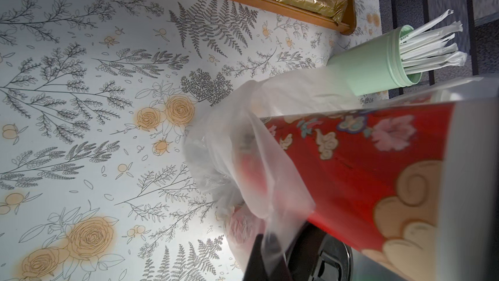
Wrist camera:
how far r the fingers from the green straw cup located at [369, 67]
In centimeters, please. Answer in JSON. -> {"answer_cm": 38.9}
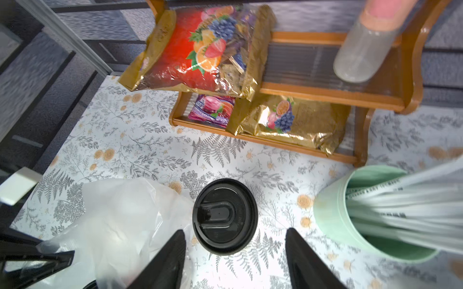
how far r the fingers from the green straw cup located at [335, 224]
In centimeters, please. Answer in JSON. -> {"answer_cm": 22.8}
